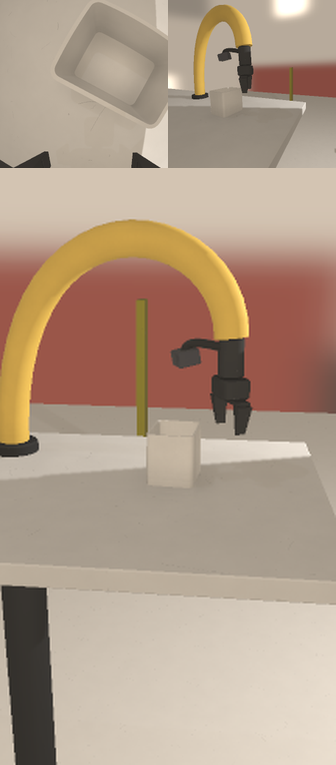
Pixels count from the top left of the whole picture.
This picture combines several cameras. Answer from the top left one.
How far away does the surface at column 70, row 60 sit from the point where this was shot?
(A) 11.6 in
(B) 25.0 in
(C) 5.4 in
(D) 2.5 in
(C) 5.4 in
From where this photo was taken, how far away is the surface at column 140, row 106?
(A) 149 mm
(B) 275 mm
(A) 149 mm
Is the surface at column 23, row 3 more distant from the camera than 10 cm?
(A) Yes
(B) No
(A) Yes
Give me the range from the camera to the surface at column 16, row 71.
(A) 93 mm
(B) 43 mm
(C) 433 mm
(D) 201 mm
(D) 201 mm
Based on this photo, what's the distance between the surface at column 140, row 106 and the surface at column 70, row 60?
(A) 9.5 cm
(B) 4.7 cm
(A) 9.5 cm
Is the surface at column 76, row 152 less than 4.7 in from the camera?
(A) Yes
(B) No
(B) No
